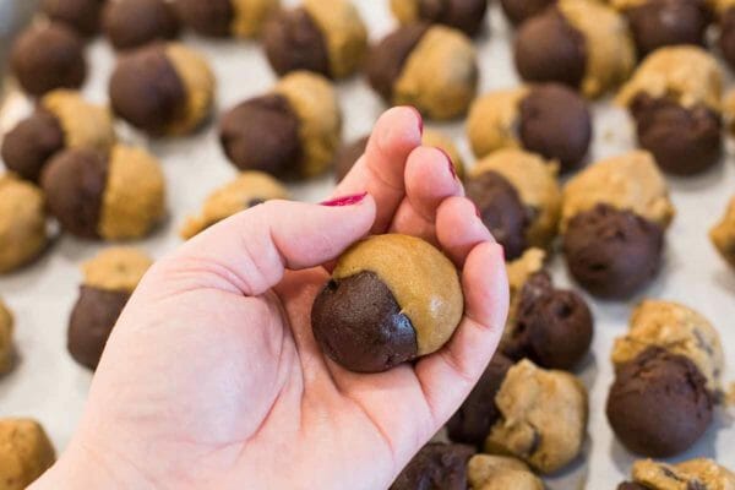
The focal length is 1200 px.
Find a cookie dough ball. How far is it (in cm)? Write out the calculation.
Location: (387, 304)
Endpoints: (317, 342), (453, 266)
Span in pixels = sqrt((453 - 317)^2 + (342 - 266)^2) = 156 px
Real span: about 4.1 cm
Depth = focal length * real span / span in pixels = 1200 * 4.1 / 156 = 31.5 cm
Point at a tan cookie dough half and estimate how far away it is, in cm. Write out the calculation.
Location: (673, 338)
Endpoints: (630, 324), (723, 354)
Span in pixels = sqrt((723 - 630)^2 + (354 - 324)^2) = 98 px
Real span: about 3.1 cm
Depth = focal length * real span / span in pixels = 1200 * 3.1 / 98 = 38.0 cm
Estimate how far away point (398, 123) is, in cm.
32.6
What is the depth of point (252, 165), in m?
0.47
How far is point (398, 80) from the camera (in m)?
0.48
